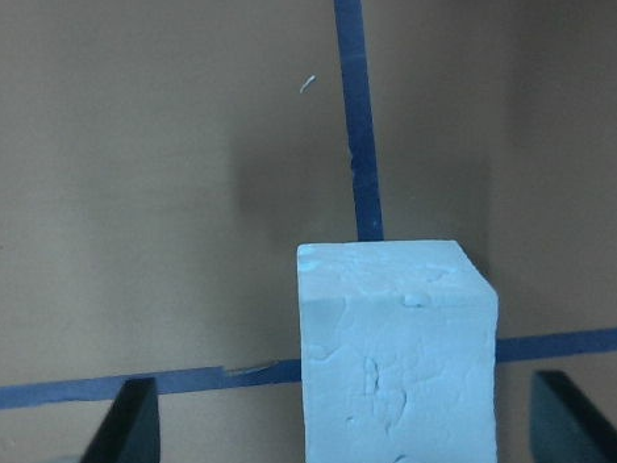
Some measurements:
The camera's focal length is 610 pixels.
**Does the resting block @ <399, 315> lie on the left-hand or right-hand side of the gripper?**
Right.

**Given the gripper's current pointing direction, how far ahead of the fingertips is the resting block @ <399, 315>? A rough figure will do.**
2 centimetres.

